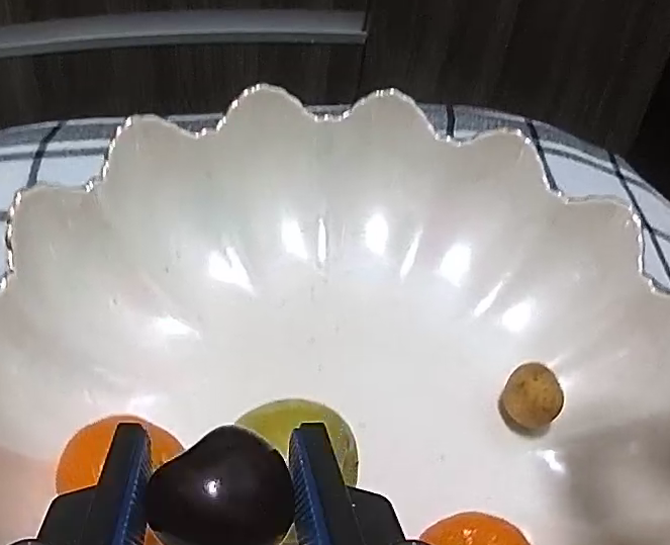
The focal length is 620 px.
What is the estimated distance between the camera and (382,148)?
295 millimetres

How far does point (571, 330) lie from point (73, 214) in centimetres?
22.0

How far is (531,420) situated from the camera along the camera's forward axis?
0.794 ft

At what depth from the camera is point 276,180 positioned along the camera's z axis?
11.32 inches

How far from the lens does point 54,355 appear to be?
0.691 feet

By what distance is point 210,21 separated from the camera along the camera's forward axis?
0.599 m

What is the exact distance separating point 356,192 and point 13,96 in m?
0.492

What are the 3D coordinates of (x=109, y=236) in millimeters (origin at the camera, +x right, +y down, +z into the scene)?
(-92, -15, 242)

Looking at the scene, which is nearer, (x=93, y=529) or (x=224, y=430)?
(x=93, y=529)

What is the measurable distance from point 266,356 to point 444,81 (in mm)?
554

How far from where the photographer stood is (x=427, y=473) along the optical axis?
0.765ft

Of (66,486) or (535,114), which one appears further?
(535,114)

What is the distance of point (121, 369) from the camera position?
235 mm

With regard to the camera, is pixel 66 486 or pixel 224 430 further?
pixel 66 486

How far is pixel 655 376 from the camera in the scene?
233 mm

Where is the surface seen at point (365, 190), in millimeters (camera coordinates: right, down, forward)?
(15, -39, 297)

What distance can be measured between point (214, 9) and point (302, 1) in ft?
0.302
